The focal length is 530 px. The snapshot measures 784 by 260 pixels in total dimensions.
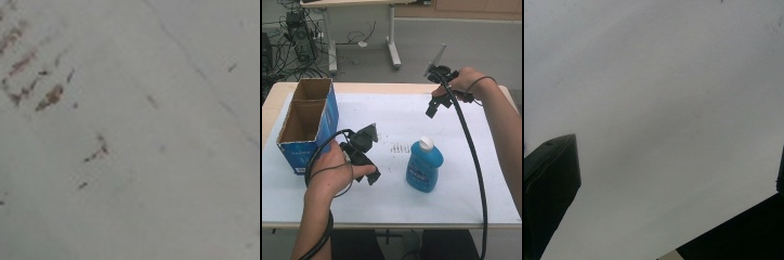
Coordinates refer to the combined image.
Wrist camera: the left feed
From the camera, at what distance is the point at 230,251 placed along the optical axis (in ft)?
0.802

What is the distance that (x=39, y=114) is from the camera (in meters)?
0.252

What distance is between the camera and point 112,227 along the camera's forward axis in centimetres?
25.1

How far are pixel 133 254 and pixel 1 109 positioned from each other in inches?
3.72

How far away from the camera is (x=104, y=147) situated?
249 millimetres

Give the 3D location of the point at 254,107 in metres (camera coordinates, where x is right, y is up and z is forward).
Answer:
(0.057, 0.010, 0.241)

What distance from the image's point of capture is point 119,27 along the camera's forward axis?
24.6cm

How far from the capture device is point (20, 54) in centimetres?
25.1

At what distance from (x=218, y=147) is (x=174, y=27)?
0.193 feet

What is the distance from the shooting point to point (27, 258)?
0.841ft

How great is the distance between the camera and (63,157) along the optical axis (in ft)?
0.826

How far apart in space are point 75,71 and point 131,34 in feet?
0.101

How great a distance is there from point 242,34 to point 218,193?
0.074 m

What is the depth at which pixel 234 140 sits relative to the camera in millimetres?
243

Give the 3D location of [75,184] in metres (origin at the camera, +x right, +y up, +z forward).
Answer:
(-0.026, -0.026, 0.252)

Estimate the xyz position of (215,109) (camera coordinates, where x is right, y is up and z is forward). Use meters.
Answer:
(0.039, 0.009, 0.243)
